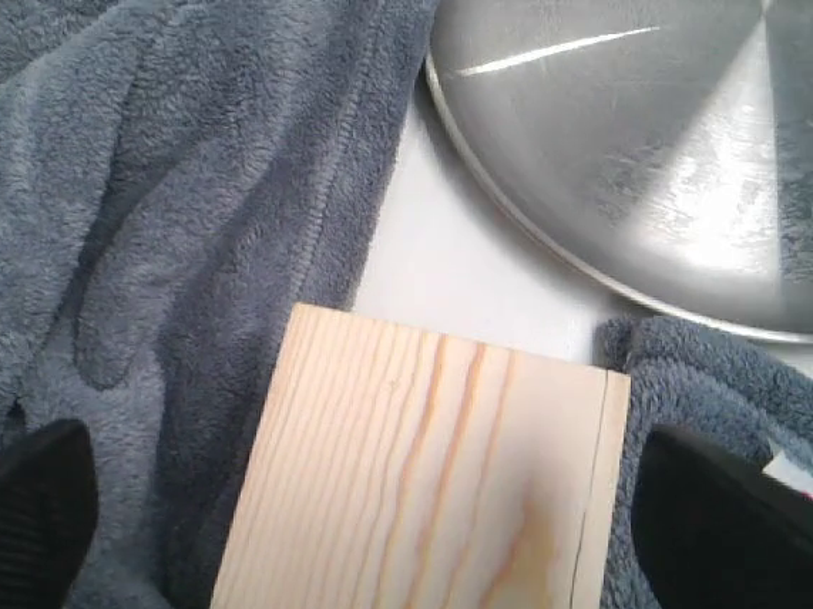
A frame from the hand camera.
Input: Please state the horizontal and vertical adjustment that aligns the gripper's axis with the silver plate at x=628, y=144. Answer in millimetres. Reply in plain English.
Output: To center the silver plate at x=628, y=144 on the tool axis, the gripper moves 99 millimetres right and 41 millimetres up.
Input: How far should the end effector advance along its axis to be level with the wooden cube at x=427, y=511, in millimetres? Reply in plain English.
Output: In the gripper's forward direction, the gap from the tips to the wooden cube at x=427, y=511 measures 27 millimetres.
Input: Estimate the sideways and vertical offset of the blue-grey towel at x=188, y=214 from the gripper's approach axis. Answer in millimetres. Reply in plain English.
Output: The alignment correction needed for the blue-grey towel at x=188, y=214 in gripper coordinates is 56 millimetres left and 23 millimetres up.
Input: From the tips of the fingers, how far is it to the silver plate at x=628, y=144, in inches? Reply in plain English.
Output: From the fingertips, the distance to the silver plate at x=628, y=144 comes to 7.6 inches.
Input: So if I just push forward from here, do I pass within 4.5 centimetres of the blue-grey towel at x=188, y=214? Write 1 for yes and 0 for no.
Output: 0
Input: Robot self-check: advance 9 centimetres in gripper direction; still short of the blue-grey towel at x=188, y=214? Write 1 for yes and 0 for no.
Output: 1
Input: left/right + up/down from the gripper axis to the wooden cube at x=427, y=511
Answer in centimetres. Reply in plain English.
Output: The alignment correction needed for the wooden cube at x=427, y=511 in the tool frame is 1.4 centimetres right and 2.0 centimetres down.
